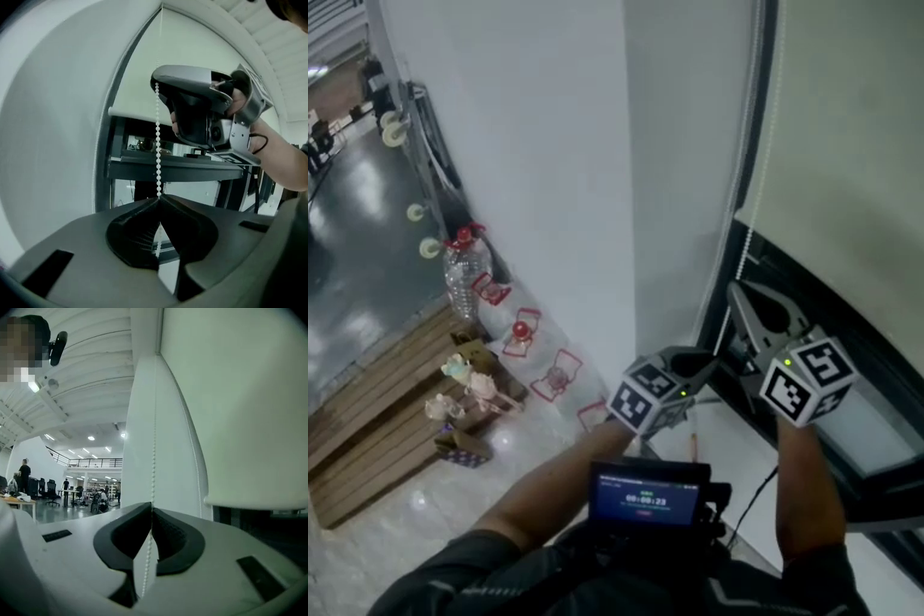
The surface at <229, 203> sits 550 mm from the camera.
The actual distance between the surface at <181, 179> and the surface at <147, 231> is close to 314 mm.
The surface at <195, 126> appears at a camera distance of 123 mm.
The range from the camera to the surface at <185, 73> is 86 mm.
